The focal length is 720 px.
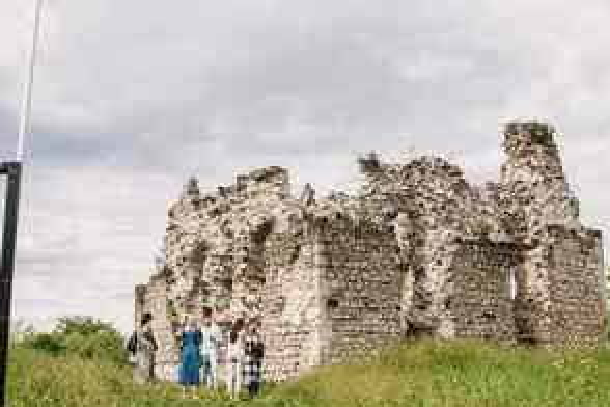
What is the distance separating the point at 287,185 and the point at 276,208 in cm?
68

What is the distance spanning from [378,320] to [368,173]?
3.86 metres

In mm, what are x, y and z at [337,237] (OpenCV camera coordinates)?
(799, 821, 17706)

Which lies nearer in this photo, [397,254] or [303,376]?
[303,376]

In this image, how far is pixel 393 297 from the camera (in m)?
18.3

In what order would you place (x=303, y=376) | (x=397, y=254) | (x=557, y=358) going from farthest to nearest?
1. (x=397, y=254)
2. (x=303, y=376)
3. (x=557, y=358)

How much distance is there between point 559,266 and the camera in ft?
66.5

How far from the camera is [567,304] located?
20.4 meters

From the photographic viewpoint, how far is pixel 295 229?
60.6 ft

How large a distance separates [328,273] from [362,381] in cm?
614

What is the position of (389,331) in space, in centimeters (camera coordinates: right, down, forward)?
(209, 313, 1805)

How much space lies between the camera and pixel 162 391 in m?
15.0

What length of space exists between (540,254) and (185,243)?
33.9ft

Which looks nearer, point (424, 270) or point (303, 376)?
point (303, 376)

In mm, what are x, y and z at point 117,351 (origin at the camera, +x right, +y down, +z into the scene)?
(-8581, 6758, 34000)

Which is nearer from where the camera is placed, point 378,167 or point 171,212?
point 378,167

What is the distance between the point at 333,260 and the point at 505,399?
9.70 m

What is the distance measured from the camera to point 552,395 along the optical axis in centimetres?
812

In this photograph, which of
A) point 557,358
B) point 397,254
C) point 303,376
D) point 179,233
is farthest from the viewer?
point 179,233

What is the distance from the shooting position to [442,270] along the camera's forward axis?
1889 cm

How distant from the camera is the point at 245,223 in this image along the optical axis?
19.7 metres

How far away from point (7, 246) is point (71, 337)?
37.6m

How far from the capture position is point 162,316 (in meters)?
23.4
